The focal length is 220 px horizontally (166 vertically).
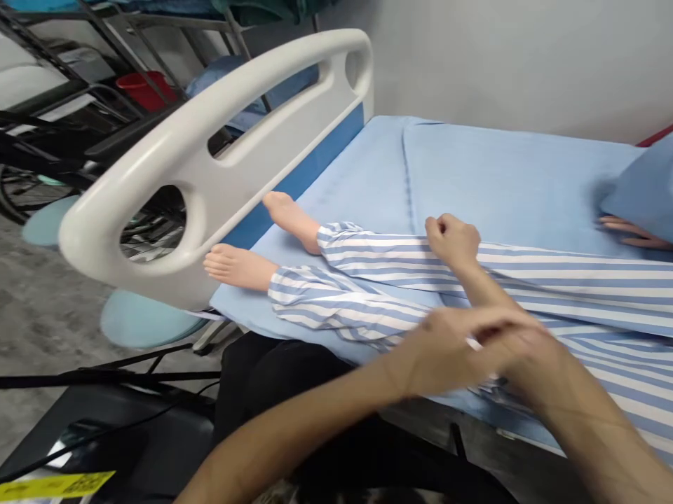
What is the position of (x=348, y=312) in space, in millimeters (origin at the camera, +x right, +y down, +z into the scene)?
(19, 119, 323)

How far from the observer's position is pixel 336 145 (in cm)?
61.9

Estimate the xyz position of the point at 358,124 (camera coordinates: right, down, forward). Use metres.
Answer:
(0.068, -0.520, 0.676)

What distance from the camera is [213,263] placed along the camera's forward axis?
0.303 metres

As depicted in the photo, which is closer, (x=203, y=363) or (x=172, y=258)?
(x=172, y=258)

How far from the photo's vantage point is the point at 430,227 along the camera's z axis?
1.106ft

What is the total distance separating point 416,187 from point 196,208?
464 millimetres

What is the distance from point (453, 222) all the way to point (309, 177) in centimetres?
39.1

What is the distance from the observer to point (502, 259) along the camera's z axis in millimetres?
338

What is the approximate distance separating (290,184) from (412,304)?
423mm

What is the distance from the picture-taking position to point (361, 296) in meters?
0.340

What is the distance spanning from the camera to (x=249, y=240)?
473mm

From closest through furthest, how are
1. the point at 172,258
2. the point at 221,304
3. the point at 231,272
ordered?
the point at 231,272
the point at 172,258
the point at 221,304

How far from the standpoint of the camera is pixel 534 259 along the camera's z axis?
0.332 m

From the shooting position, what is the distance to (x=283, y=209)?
35.7 cm

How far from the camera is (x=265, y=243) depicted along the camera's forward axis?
493 mm

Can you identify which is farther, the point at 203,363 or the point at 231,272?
the point at 203,363

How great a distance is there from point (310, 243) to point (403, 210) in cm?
24.8

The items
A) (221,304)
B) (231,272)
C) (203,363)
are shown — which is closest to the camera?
(231,272)

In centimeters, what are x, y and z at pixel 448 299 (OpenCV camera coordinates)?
(21.2, 11.9, 40.0)

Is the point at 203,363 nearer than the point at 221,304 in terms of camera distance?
No

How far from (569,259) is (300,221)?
443mm

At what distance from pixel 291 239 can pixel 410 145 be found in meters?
0.487
